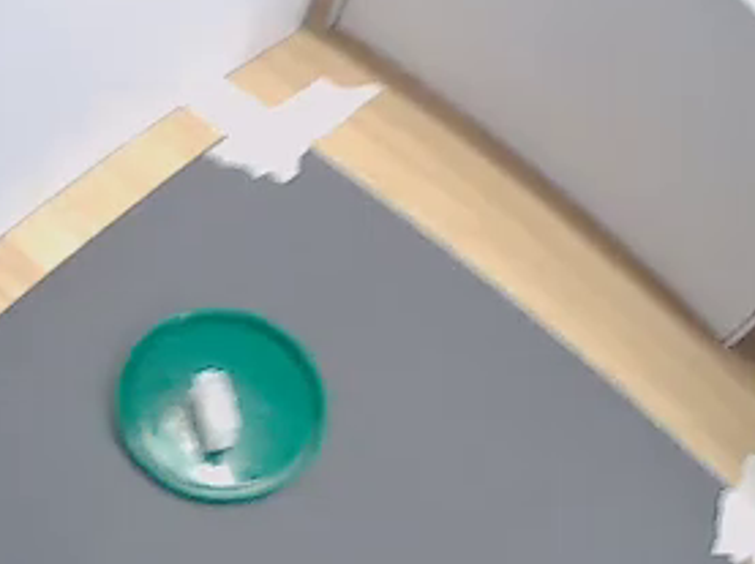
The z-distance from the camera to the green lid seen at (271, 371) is 32.9 cm.
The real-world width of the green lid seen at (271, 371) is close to 8.6 cm.
